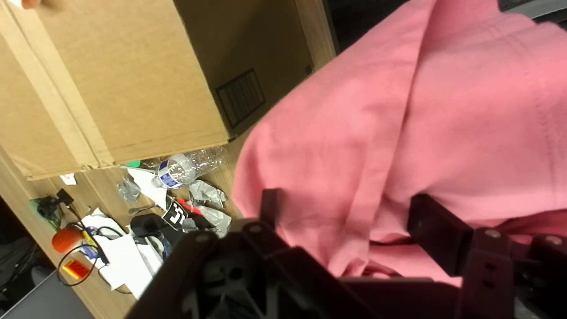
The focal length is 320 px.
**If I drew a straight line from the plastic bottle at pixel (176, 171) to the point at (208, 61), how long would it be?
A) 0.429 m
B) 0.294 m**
A

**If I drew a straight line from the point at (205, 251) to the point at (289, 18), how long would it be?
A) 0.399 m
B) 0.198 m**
A

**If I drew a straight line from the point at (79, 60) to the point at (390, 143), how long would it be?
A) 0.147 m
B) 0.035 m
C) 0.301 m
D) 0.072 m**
C

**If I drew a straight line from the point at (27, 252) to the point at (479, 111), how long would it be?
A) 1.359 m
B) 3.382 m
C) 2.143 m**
B

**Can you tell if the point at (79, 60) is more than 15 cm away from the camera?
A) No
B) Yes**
B

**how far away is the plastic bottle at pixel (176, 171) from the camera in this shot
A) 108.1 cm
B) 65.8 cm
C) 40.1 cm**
B

